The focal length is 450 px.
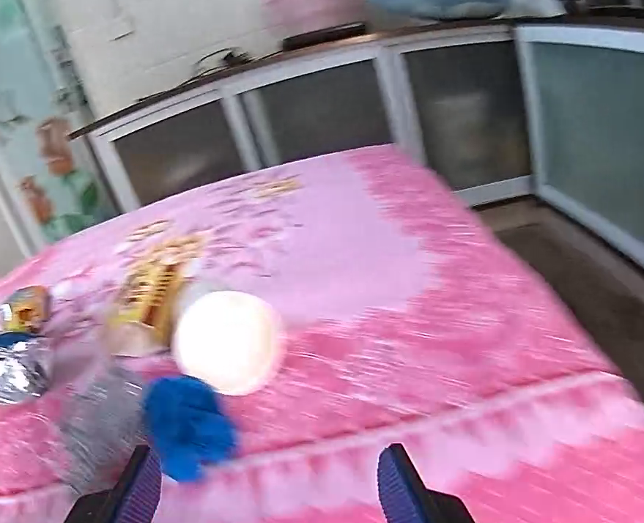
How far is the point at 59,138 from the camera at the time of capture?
2.082m

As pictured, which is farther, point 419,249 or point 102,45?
point 102,45

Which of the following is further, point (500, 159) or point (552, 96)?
point (500, 159)

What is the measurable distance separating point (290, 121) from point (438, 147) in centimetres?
48.9

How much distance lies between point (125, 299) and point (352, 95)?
3.569 ft

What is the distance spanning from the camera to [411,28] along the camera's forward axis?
1209mm

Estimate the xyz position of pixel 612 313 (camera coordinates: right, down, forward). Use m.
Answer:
(0.788, 0.102, 1.029)

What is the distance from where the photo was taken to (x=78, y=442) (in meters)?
0.222

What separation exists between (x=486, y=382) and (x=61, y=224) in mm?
2325

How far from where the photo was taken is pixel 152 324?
1.186ft

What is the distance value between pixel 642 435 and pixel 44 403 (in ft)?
1.500

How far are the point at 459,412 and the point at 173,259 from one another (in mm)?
414

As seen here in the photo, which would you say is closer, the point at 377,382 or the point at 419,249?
the point at 377,382

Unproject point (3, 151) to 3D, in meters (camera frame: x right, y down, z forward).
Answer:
(-1.502, -0.606, 1.742)

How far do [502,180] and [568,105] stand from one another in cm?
42.3

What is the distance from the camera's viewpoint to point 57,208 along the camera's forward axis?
6.700 ft

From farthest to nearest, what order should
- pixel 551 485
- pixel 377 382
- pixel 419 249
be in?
pixel 419 249 > pixel 377 382 > pixel 551 485

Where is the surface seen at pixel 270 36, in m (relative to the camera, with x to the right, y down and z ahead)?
(-0.180, -0.926, 1.664)

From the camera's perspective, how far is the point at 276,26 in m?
1.650

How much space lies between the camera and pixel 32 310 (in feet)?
1.370

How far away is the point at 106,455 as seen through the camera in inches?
8.82

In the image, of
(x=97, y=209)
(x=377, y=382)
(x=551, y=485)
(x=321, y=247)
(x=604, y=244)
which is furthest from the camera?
(x=97, y=209)

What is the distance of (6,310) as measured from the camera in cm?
40.0
